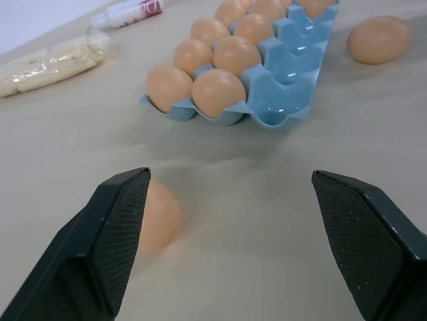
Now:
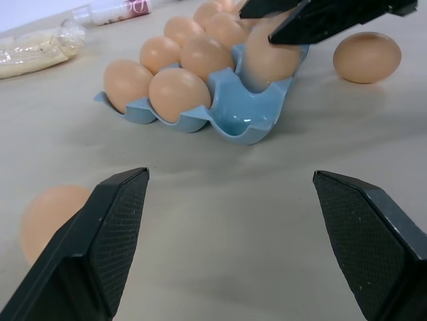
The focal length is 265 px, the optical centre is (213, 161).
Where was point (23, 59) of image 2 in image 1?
[58, 68]
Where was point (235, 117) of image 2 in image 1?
[269, 108]
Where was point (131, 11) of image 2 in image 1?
[145, 12]
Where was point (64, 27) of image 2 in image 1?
[90, 35]
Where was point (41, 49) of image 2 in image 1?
[73, 57]
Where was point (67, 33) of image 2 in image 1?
[94, 40]
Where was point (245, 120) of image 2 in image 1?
[279, 110]
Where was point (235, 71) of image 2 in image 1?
[264, 66]
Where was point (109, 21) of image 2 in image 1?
[125, 24]
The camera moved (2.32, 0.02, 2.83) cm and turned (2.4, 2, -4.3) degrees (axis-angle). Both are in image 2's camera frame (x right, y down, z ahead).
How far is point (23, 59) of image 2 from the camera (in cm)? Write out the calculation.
Same point in image 1: (58, 68)
Lens distortion: small
Without the rotation = (58, 68) rotated by (-2.4, -2, 4.3) degrees = (55, 67)
Disparity in x = 55 - 23 = 32 px
Pixels from centre = 55 - 213 = -158 px
Depth = (focal length × move right - pixels from centre × move ahead) / disparity = (265 × 2.32 - (-158) × 2.83) / 32 = (614.8 - (-447.14)) / 32 = 1061.94 / 32 = 33.2 cm
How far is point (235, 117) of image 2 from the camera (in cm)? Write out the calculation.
Same point in image 1: (269, 108)
Lens distortion: small
Without the rotation = (269, 108) rotated by (-2.4, -2, 4.3) degrees = (262, 124)
Disparity in x = 262 - 235 = 27 px
Pixels from centre = 262 - 213 = 49 px
Depth = (focal length × move right - pixels from centre × move ahead) / disparity = (265 × 2.32 - 49 × 2.83) / 27 = (614.8 - 138.67) / 27 = 476.13 / 27 = 17.6 cm
